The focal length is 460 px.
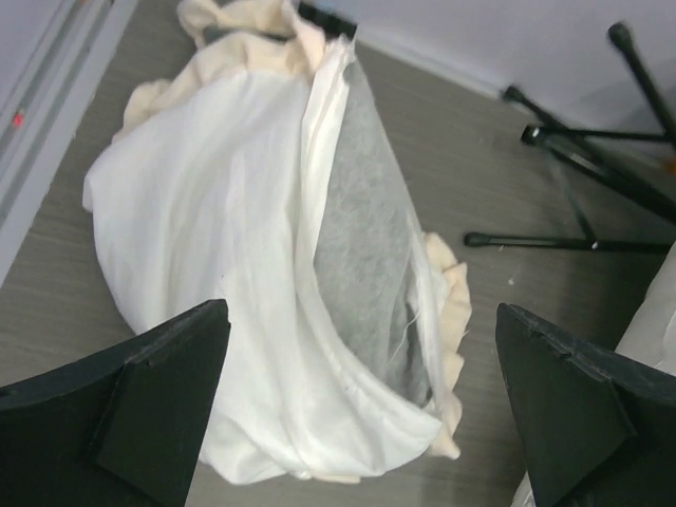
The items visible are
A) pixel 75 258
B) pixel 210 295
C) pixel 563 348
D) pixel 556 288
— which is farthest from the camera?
pixel 556 288

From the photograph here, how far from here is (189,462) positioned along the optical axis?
0.392 ft

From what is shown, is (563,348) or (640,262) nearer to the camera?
(563,348)

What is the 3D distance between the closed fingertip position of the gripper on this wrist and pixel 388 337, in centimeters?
25.5

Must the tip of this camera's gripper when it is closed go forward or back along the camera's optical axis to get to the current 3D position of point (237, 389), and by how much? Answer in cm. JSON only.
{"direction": "forward", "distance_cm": 19.1}

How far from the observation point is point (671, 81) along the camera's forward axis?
53.6 centimetres

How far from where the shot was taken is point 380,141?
46.5 cm

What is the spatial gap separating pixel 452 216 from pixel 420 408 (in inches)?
9.28

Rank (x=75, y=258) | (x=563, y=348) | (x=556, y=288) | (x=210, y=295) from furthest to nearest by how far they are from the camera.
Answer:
1. (x=556, y=288)
2. (x=75, y=258)
3. (x=210, y=295)
4. (x=563, y=348)

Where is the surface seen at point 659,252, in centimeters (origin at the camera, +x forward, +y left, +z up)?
(54.1, -40.3, 0.1)

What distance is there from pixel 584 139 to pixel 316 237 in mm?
417

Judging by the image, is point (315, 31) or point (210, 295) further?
point (315, 31)

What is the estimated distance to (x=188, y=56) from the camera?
0.495 meters

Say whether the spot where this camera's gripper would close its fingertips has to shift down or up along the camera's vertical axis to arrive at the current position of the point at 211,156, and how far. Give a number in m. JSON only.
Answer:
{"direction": "up", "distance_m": 0.100}

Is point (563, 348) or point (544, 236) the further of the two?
point (544, 236)

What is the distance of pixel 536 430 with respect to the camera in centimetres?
11.0

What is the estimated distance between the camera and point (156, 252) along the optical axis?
0.368 meters

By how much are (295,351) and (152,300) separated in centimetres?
12.1

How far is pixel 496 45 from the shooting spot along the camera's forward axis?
0.549 m

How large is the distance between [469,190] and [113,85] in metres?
0.400

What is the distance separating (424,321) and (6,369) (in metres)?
0.344

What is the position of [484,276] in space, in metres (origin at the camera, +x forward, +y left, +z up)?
(0.518, -0.170, -0.026)

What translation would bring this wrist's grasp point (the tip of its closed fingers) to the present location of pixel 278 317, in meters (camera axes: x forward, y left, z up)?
(0.199, 0.052, -0.029)

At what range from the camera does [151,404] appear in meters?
0.098

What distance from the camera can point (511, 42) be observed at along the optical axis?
54.0 cm

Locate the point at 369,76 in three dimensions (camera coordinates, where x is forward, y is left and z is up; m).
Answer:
(0.549, -0.038, 0.213)

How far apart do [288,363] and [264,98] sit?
0.776 feet
